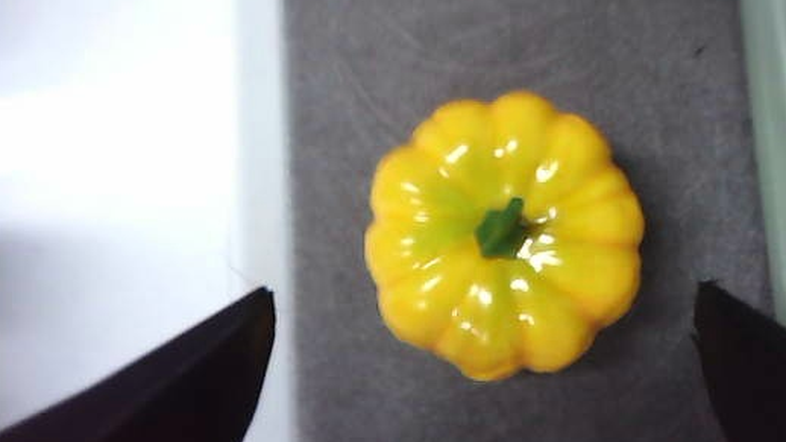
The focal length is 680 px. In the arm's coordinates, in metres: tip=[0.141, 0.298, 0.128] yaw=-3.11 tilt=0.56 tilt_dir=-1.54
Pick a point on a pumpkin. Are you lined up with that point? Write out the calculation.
Pumpkin: at (504, 231)
Spot straight below the gripper: (487, 298)
Offset right in the picture ≈ 0.004 m
Offset up in the picture ≈ 0.016 m
Picture right, in the arm's axes = (cos(yaw), sin(yaw)) = (cos(-3.11), sin(-3.11)) = (-1.000, -0.032)
Picture up, in the arm's axes = (-sin(yaw), cos(yaw)) = (0.032, -1.000)
Move = offset right · picture right + offset up · picture up = 0.004 · (-1.000, -0.032) + 0.016 · (0.032, -1.000) = (-0.003, -0.016) m
New position = tip + move = (0.141, 0.298) + (-0.003, -0.016) = (0.138, 0.282) m
Distance to move = √((-0.003)² + (-0.016)²) = 0.016 m
Lined up (within 0.02 m)? 0.016 < 0.02, so yes
